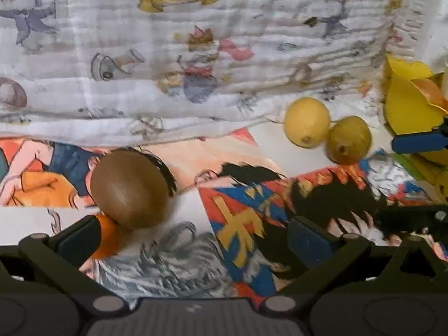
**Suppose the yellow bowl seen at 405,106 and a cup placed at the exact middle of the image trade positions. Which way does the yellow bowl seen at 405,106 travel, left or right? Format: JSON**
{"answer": "left"}

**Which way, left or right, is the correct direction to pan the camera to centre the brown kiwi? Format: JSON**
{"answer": "left"}

